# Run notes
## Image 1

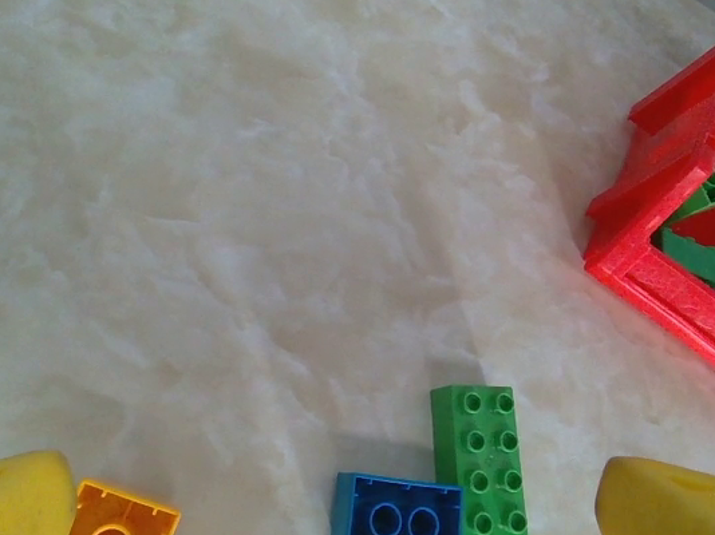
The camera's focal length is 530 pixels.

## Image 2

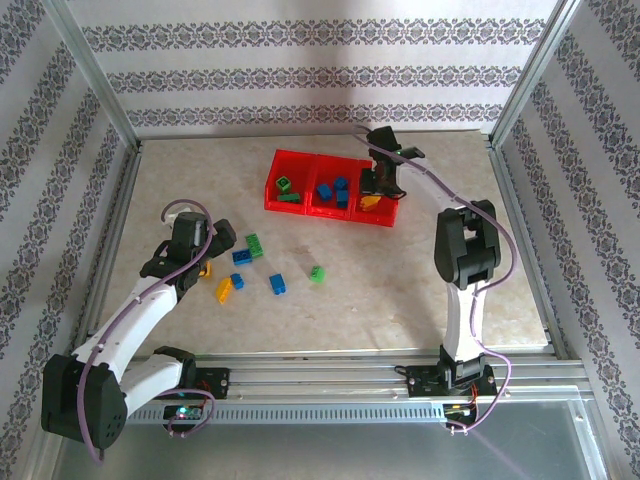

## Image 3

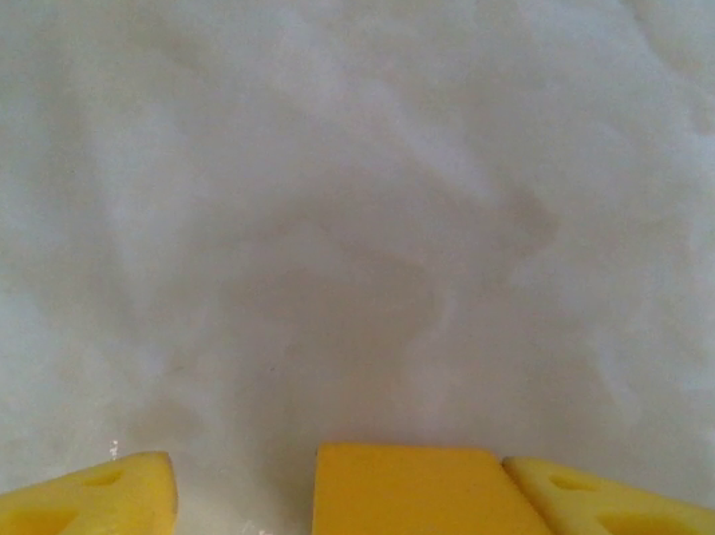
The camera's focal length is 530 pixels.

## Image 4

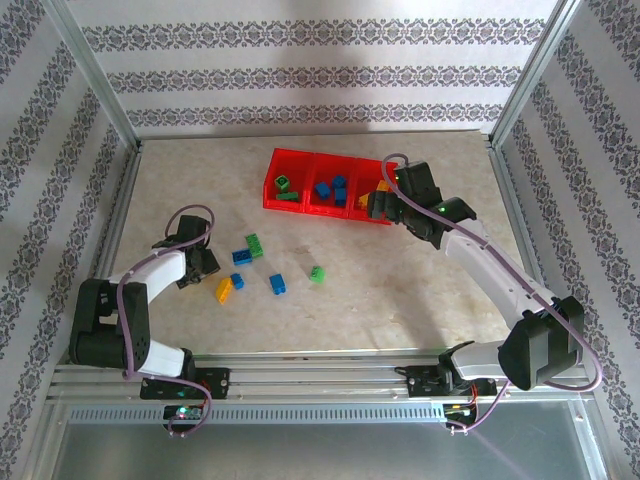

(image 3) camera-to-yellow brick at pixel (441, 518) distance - 7.3 centimeters
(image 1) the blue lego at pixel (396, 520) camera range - 20.0 centimeters
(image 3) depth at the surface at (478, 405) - 10.1 centimeters
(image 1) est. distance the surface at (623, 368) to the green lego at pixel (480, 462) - 11.9 centimeters
